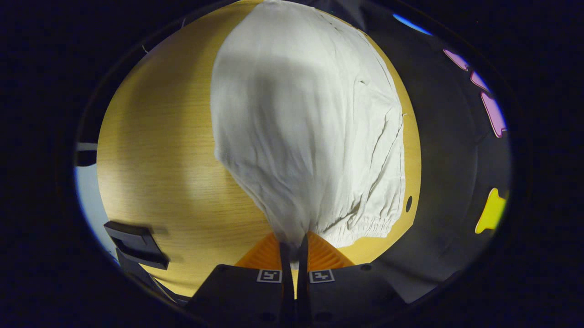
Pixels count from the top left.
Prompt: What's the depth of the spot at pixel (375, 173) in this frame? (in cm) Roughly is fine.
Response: Roughly 20 cm.

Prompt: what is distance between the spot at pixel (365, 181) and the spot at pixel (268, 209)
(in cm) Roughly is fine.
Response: About 14 cm, straight-line.

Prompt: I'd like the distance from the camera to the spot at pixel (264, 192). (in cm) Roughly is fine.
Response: Looks like 12 cm.

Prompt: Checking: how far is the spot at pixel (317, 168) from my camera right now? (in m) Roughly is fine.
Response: Maybe 0.14 m.

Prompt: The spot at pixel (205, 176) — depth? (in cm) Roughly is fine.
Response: Around 10 cm.

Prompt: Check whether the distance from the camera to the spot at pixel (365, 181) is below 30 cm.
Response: Yes

